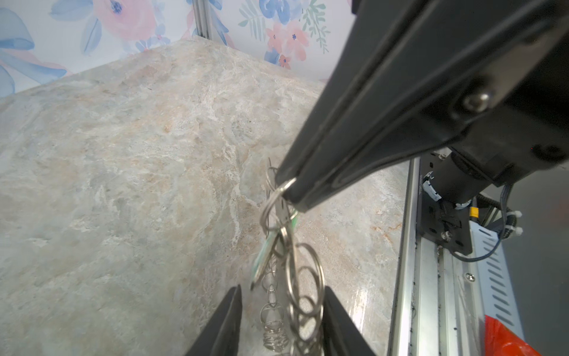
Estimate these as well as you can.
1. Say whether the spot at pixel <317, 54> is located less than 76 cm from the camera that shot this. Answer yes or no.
Yes
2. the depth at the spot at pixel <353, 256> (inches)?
It's 10.1 in away.
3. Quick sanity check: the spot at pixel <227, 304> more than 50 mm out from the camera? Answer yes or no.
Yes
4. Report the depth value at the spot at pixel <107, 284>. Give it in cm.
Roughly 20.9 cm.
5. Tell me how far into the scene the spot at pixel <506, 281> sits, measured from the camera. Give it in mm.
About 259 mm.
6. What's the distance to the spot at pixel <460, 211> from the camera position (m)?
It's about 0.311 m away.
